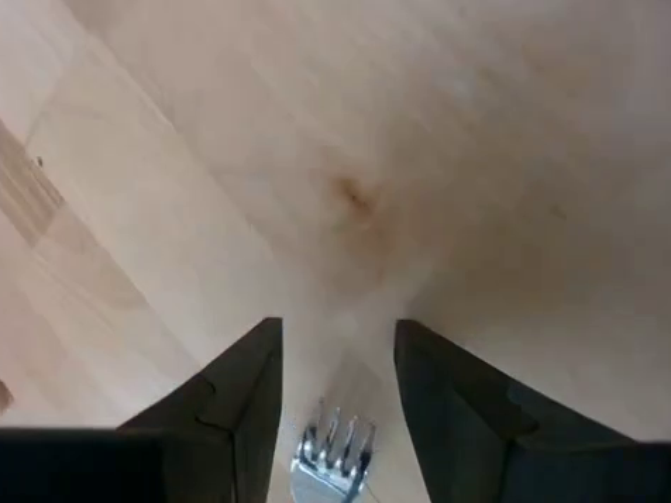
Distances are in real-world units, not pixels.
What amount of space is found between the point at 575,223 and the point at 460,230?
2.2cm

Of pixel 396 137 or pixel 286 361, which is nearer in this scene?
pixel 396 137

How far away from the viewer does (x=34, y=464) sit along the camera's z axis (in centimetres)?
3.3

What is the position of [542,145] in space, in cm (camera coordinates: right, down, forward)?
(4.0, -2.0, 9.2)

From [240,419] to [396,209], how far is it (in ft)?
0.198

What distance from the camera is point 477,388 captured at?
7.3 cm

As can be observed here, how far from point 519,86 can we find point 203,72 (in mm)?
68

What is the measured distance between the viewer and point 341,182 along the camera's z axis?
4.12 inches

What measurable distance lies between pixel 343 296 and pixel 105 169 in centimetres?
7.4

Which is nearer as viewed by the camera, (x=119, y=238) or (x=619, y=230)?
(x=619, y=230)

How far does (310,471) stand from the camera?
13.5 cm

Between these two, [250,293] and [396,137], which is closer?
[396,137]

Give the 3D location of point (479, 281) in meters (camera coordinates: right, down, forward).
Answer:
(0.032, 0.007, 0.104)

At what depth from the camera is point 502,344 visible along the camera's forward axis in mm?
107

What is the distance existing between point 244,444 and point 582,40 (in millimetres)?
88

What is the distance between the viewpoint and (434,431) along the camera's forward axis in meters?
0.084

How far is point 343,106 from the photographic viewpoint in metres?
0.099

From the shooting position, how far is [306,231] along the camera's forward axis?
11.1 centimetres

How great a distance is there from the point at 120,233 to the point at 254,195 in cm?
4.5

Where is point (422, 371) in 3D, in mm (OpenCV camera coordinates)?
(16, 23, 89)

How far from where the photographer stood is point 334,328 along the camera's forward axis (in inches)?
4.61
